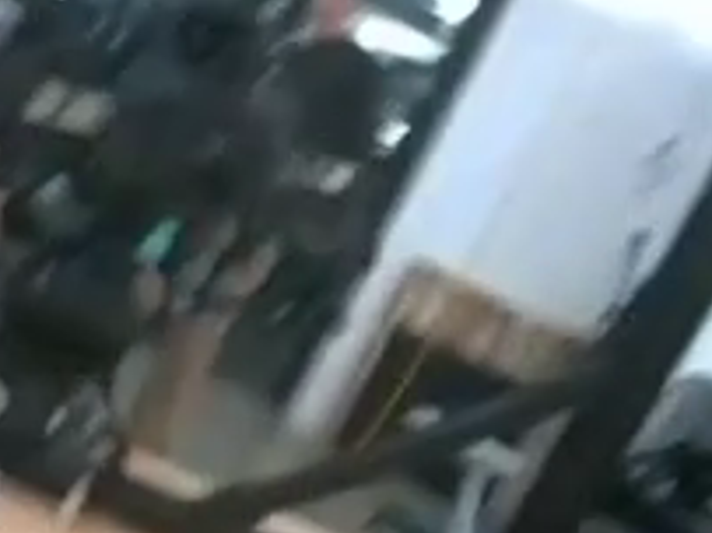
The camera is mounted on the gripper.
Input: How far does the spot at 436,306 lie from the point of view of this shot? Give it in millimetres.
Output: Around 5250 mm
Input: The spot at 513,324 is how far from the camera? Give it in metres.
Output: Around 5.326 m
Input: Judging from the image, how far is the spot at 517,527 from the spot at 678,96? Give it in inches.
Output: Around 186.2 in
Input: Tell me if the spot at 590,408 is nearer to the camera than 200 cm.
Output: Yes
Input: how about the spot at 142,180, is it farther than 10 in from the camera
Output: Yes
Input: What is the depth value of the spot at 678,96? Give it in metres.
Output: Around 5.325 m
